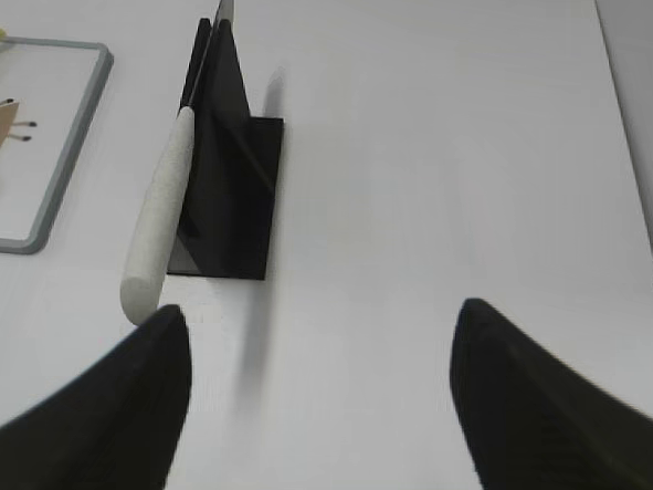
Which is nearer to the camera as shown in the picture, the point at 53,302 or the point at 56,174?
the point at 53,302

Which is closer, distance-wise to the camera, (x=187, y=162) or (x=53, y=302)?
(x=187, y=162)

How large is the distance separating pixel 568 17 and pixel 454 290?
0.331 metres

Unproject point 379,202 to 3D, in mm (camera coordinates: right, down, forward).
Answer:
(45, -36, 458)

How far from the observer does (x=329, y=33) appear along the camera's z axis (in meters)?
0.543

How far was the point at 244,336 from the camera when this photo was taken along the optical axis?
0.410 meters

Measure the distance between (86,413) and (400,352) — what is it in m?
0.342

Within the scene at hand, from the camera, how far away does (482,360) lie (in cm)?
10.3

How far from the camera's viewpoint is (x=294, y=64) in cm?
52.6

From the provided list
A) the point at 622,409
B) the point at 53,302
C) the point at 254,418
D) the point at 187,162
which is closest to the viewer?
the point at 622,409

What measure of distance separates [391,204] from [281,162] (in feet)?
0.343

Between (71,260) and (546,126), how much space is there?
425mm

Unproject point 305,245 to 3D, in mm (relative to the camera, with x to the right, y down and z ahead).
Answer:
(-17, 0, 442)

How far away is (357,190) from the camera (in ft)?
1.521

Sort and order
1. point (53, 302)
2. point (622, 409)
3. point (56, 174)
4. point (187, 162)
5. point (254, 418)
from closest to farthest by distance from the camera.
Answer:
point (622, 409), point (187, 162), point (254, 418), point (53, 302), point (56, 174)

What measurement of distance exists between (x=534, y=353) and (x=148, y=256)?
0.725 ft

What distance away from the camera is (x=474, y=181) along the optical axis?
1.531 ft

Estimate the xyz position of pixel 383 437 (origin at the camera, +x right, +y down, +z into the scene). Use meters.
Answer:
(0.040, 0.133, 0.380)

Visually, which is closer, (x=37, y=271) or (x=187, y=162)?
(x=187, y=162)

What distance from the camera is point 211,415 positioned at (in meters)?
0.387

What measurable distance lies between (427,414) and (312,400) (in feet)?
0.267

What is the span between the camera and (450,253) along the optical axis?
0.438 m

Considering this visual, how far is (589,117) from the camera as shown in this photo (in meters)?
0.496
